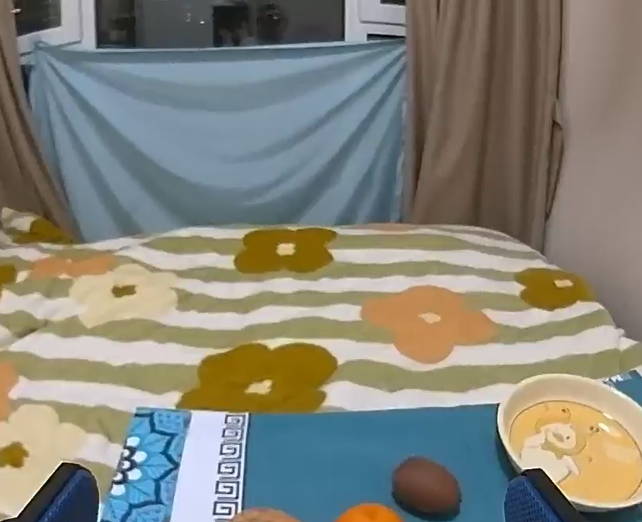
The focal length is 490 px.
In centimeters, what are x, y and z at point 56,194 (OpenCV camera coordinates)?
(-93.6, -26.4, 154.4)

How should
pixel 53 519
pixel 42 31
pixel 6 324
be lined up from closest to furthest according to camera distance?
1. pixel 53 519
2. pixel 6 324
3. pixel 42 31

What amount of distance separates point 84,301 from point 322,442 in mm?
808

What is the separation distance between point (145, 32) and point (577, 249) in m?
1.604

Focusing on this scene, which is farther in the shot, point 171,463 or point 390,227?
point 390,227

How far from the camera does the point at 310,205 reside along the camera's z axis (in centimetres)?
174.9

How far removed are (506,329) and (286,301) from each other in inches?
19.45

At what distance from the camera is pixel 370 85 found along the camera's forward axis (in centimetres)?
160.5

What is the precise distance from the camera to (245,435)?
46.9 cm

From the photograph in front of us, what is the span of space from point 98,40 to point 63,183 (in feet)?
1.752

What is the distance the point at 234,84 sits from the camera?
1551 mm

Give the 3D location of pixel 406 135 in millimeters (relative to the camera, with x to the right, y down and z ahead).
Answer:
(288, -430, 1599)

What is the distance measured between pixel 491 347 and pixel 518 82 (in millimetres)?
993

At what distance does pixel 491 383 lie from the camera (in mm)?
840

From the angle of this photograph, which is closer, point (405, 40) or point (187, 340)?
point (187, 340)

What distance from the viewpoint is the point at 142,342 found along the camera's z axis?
37.13 inches

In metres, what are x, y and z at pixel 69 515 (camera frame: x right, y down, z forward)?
(-0.055, 0.053, 0.084)

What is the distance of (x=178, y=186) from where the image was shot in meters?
1.652

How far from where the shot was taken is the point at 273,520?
305 millimetres

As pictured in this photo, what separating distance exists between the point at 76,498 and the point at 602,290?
59.38 inches

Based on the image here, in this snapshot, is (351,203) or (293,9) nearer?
(293,9)

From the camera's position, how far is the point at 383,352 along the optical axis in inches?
36.29

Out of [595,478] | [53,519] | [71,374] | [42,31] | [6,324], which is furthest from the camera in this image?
[42,31]
